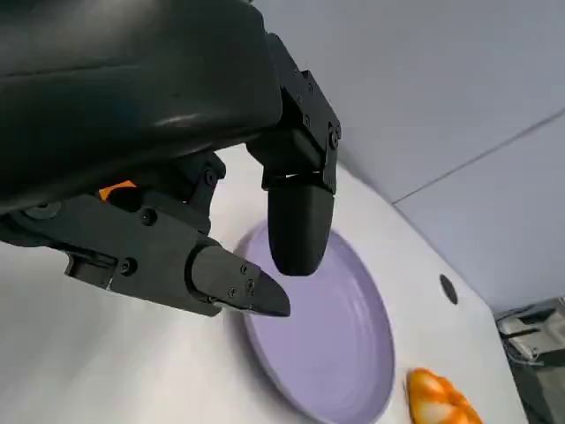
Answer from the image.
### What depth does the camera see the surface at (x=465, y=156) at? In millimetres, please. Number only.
571

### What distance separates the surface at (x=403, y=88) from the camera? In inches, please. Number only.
20.5

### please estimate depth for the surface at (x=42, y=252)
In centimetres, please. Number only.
20.3

